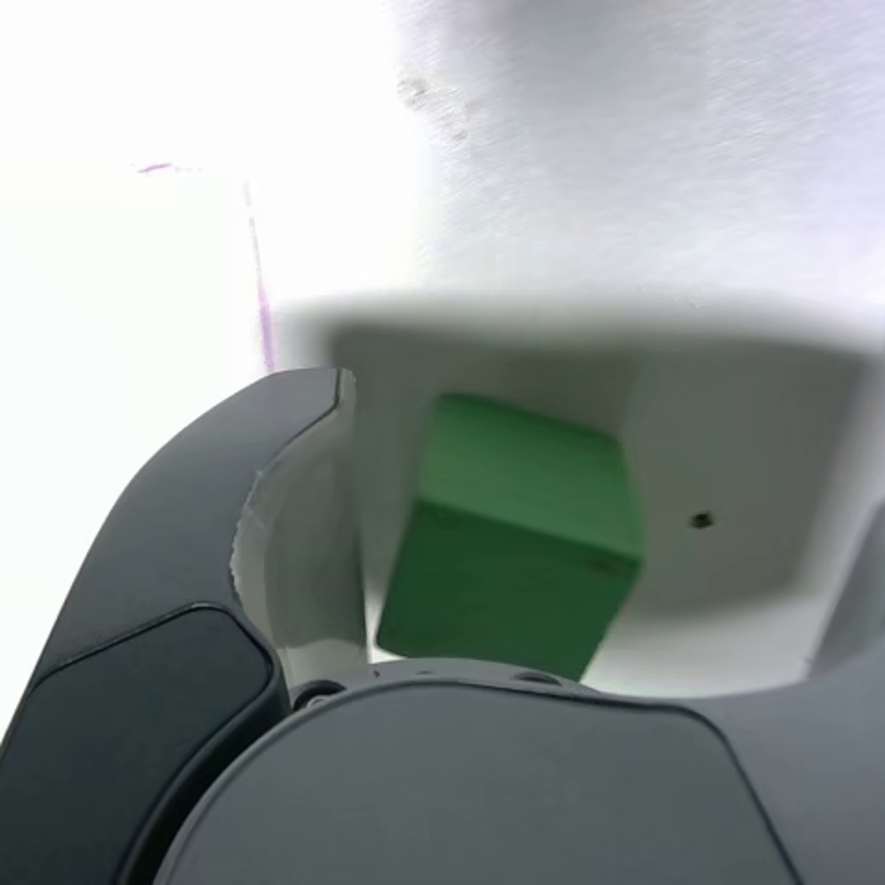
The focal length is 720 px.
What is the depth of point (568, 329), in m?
0.143
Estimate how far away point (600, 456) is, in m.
0.143
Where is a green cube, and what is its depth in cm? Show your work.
Pixel: (522, 548)
Edges: (412, 519), (635, 576)
Apparent span = √((635 − 412)² + (576 − 519)²) = 230 px
Physical span ≈ 3.8 cm
Distance from the camera = focal length × physical span / apparent span = 720 × 3.8 / 230 = 11.9 cm
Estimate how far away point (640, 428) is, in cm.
15.1
